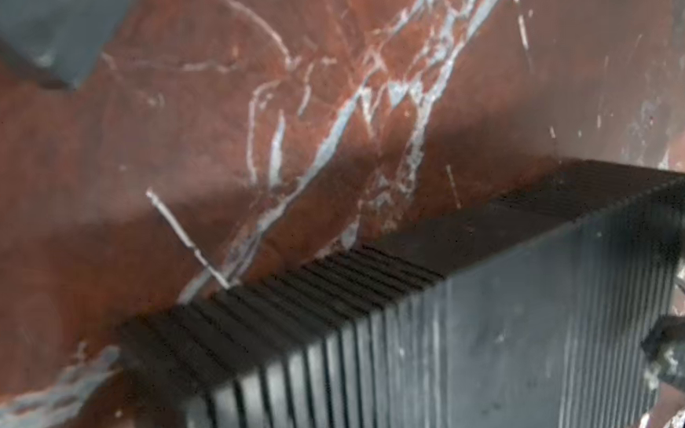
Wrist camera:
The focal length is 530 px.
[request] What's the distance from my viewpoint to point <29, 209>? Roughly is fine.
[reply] 0.07 meters
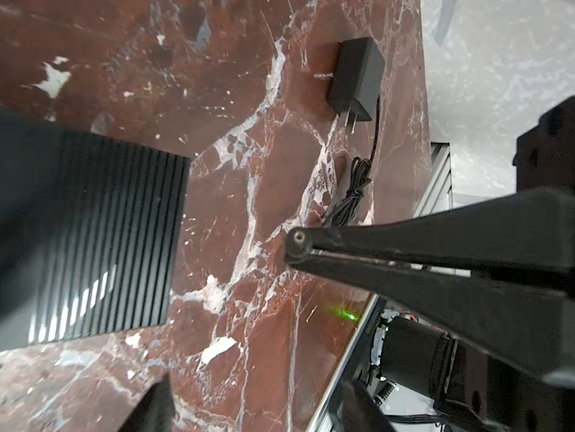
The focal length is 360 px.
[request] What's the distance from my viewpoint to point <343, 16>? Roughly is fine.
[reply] 0.28 meters
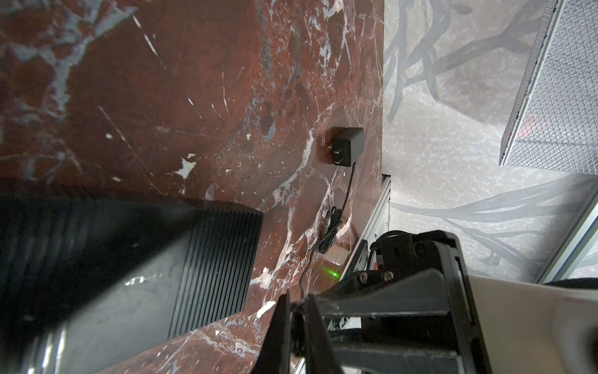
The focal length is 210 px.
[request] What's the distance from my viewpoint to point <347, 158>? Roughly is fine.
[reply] 0.27 meters
